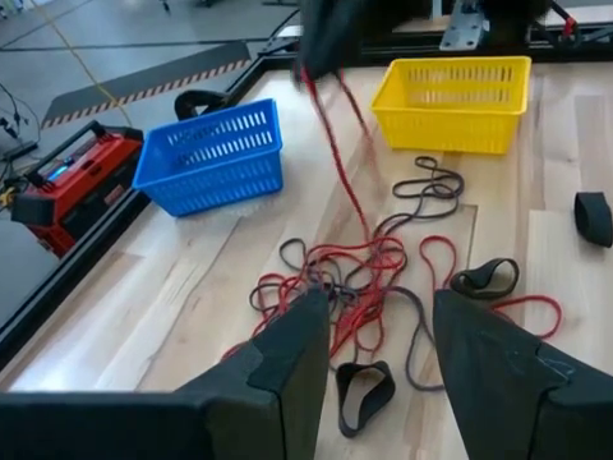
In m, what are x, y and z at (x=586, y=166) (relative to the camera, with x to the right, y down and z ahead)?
(0.265, -0.060, 0.367)

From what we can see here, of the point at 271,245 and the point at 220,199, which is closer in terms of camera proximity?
the point at 271,245

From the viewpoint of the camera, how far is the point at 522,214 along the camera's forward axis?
0.347 m

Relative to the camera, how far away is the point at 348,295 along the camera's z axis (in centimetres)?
33.2

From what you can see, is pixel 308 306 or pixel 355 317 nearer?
pixel 308 306

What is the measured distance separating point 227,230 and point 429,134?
0.228 m

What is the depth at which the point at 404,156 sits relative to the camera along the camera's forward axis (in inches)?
17.38

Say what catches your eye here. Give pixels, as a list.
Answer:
- drawn-out strand (346,179)

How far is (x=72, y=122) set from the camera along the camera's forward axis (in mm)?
2852

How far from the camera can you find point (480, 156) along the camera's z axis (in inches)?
16.28

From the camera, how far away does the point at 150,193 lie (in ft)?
1.384

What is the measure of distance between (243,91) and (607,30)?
0.489 m

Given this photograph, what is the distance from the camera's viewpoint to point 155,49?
3506 mm

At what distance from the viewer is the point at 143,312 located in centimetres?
37.6

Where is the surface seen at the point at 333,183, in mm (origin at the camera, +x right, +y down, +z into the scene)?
(30, -49, 439)

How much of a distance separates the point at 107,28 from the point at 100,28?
10.6 centimetres

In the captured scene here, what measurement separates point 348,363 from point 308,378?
21.2cm
